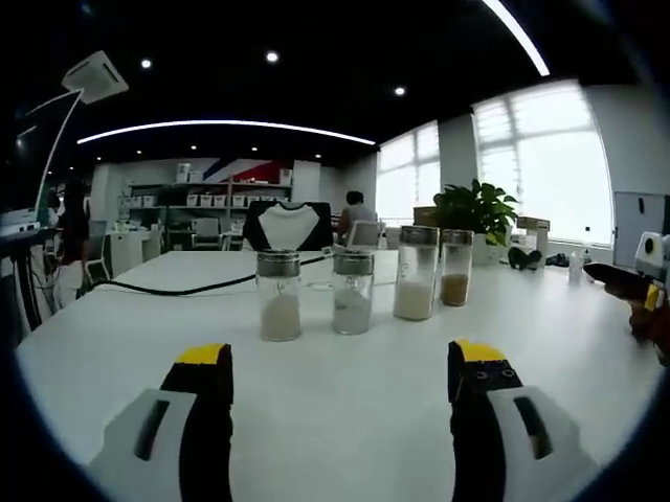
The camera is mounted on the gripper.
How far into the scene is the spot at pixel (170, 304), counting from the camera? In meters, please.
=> approx. 0.238 meters
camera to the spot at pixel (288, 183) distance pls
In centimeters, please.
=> approx. 484.1 centimeters
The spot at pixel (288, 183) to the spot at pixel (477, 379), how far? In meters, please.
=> approx. 5.194 meters
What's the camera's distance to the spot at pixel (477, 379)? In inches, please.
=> approx. 2.5 inches
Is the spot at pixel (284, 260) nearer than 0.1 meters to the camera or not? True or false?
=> false
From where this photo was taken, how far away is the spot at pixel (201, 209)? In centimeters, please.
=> approx. 415.6 centimeters
